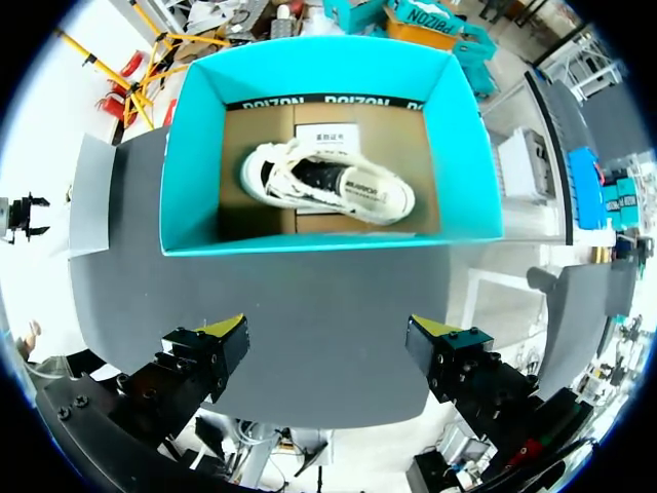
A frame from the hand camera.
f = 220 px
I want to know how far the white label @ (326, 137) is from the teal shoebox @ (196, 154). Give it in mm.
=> approximately 218mm
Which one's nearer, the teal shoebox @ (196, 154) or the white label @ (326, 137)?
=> the teal shoebox
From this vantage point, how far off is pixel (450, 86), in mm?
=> approximately 236mm
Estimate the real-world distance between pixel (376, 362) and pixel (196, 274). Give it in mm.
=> approximately 371mm
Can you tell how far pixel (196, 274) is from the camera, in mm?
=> approximately 347mm
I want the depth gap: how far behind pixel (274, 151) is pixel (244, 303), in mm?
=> approximately 75mm
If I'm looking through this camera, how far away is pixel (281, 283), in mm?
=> approximately 349mm
